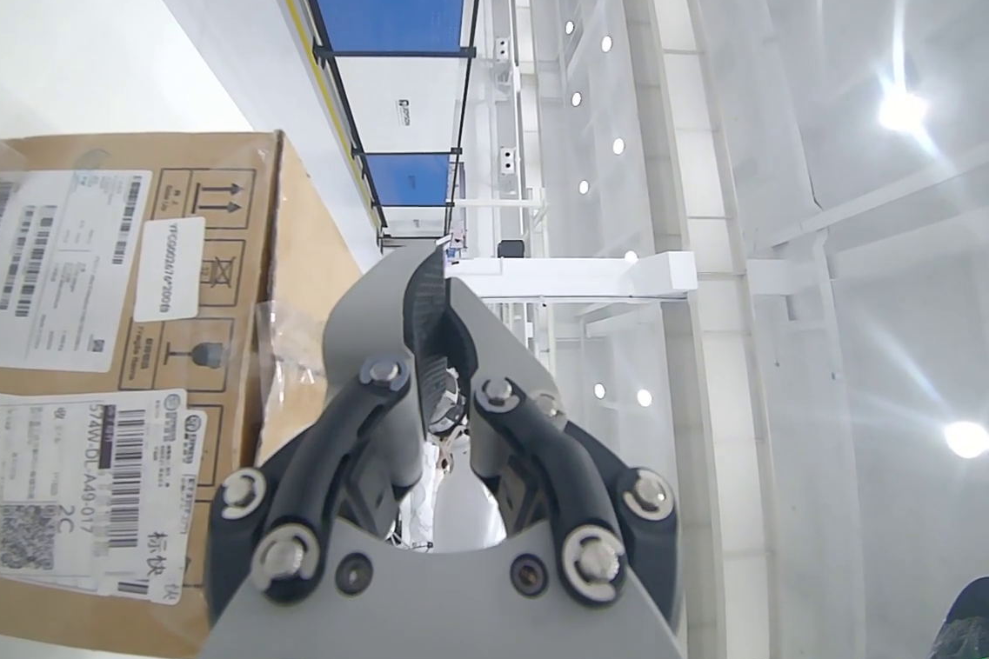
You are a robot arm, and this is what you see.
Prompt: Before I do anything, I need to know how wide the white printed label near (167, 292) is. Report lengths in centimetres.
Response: 2.9 centimetres

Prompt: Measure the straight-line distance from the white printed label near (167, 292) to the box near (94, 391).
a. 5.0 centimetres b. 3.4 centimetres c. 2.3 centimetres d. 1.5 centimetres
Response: a. 5.0 centimetres

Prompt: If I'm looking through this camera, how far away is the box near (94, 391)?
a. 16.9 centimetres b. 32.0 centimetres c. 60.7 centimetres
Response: a. 16.9 centimetres

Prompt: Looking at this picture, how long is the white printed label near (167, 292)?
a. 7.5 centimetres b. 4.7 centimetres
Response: b. 4.7 centimetres

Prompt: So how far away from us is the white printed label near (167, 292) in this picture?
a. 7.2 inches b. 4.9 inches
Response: a. 7.2 inches

